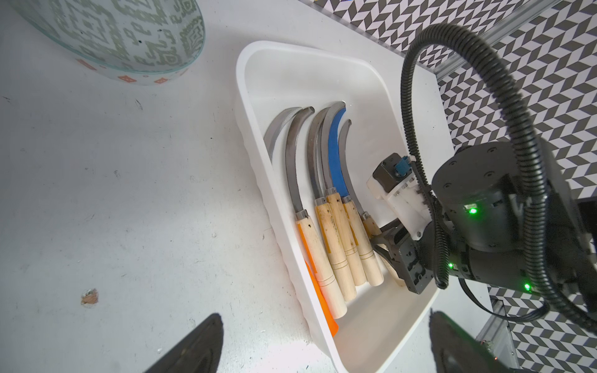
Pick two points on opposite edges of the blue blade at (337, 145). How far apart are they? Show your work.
Physical size ≈ 12.7 cm
Edge pixels: (336, 114), (339, 193)
Size in pixels = sqrt((339 - 336)^2 + (193 - 114)^2) = 79 px
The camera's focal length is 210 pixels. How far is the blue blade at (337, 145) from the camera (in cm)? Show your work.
Depth = focal length * physical size / size in pixels = 210 * 12.7 / 79 = 33.8 cm
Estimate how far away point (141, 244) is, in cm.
18.7
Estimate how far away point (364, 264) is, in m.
0.32
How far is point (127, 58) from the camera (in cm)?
19.4
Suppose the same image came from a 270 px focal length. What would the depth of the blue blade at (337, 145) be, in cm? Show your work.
Depth = focal length * physical size / size in pixels = 270 * 12.7 / 79 = 43.4 cm
